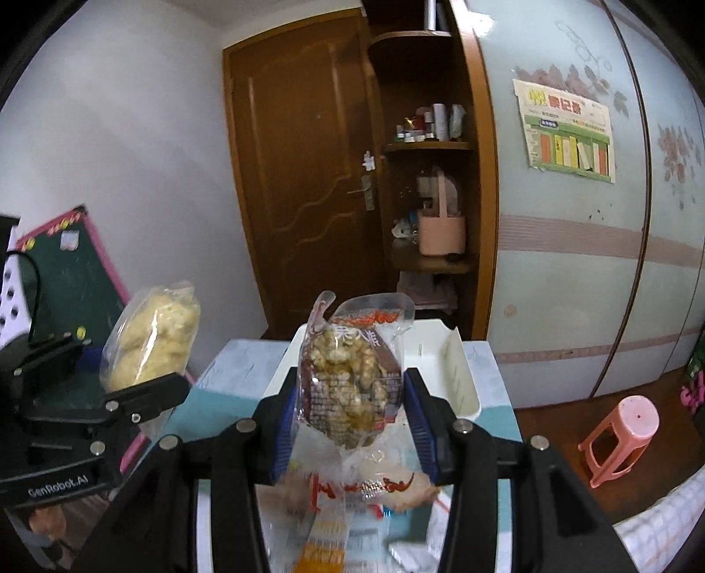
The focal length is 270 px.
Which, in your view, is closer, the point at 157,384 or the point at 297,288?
the point at 157,384

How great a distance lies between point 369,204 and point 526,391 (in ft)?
4.04

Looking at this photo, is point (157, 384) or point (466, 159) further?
point (466, 159)

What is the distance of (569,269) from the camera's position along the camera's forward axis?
72.2cm

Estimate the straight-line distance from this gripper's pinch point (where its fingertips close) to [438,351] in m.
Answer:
0.45

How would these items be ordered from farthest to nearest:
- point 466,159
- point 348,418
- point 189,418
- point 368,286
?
point 368,286
point 466,159
point 189,418
point 348,418

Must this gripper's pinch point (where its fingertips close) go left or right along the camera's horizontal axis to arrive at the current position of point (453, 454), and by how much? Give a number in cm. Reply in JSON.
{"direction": "right", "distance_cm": 2.8}

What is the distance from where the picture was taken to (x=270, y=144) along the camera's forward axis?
130.2 cm

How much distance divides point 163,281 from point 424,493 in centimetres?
120.0

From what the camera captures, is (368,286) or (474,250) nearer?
(474,250)

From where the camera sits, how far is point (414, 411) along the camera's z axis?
0.305 feet

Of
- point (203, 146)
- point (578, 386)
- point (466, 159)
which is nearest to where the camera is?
point (466, 159)

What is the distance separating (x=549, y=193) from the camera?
628 millimetres

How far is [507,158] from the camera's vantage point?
2.019ft

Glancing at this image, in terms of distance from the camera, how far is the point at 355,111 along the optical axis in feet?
3.76

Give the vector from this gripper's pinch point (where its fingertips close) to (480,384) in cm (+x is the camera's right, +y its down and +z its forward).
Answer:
(23.9, 11.7, 32.4)

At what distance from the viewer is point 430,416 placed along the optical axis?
0.08 metres

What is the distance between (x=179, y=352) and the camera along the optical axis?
121mm

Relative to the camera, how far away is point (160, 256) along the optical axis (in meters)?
0.94

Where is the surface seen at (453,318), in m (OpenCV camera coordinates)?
(0.456, 0.069, 1.170)

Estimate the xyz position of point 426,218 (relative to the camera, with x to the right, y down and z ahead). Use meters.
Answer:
(0.264, -0.304, 0.911)

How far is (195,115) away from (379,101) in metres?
0.97

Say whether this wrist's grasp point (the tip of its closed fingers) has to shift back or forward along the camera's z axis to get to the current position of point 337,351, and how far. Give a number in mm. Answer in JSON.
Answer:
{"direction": "back", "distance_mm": 21}

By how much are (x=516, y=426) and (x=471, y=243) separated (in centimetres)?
65.6

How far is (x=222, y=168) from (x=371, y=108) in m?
0.89

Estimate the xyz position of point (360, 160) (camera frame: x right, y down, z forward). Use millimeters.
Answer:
(37, -752, 1275)

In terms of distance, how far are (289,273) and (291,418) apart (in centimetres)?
165.0
